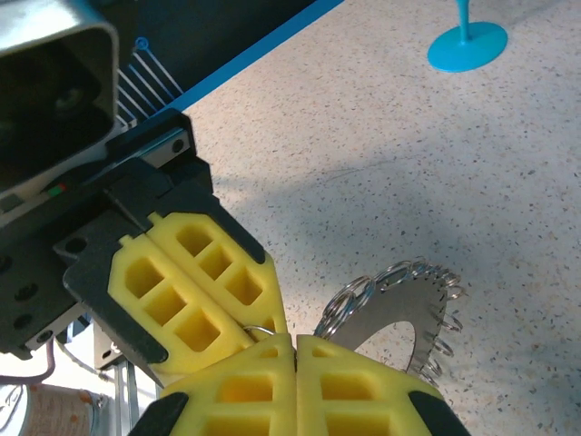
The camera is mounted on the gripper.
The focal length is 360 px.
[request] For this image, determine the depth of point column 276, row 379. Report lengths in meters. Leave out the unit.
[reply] 0.068
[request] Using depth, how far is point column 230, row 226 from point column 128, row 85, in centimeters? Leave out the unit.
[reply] 54.6
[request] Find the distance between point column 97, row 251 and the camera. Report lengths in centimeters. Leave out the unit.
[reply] 10.5
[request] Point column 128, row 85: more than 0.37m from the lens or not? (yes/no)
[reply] yes
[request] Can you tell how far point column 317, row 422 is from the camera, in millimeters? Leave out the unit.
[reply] 55
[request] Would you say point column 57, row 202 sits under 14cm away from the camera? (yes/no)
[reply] yes
